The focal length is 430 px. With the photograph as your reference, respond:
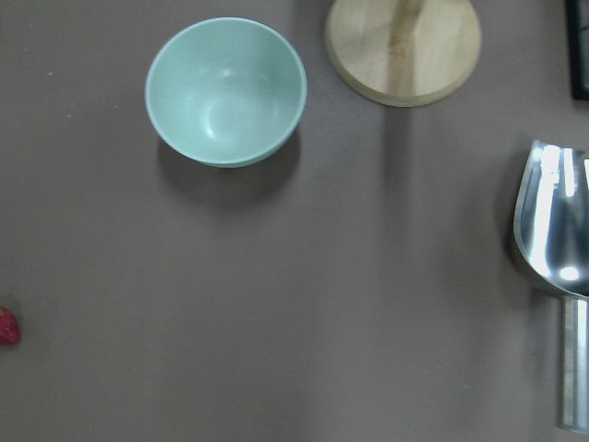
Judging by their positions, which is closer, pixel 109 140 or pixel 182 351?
pixel 182 351

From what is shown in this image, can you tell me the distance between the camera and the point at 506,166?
1.238ft

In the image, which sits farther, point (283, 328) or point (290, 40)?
point (290, 40)

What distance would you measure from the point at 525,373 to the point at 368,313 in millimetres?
132

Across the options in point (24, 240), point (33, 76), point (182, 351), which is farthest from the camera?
point (33, 76)

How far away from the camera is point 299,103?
35.6 centimetres

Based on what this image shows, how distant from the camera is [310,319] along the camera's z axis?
35.6 centimetres

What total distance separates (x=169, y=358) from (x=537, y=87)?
407 mm

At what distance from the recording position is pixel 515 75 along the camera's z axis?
0.394 metres

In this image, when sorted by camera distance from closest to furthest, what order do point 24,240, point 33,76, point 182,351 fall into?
point 182,351, point 24,240, point 33,76

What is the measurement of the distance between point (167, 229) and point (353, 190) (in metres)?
0.168

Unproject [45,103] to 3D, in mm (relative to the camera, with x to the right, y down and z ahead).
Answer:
(-238, -111, 405)

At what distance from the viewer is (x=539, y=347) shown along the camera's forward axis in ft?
1.131

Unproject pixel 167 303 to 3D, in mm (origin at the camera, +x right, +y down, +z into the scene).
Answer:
(-109, 71, 362)

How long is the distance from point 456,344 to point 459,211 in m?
0.112

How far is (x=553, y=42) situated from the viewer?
0.401 m

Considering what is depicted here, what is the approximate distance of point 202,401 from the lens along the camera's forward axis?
1.132ft

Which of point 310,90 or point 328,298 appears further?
point 310,90

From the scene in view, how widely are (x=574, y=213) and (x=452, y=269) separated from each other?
0.359ft

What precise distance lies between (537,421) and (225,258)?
0.282 m

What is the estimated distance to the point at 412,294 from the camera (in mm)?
357

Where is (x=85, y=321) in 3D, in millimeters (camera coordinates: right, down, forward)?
(-179, 87, 361)

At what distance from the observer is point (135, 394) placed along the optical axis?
34.8cm
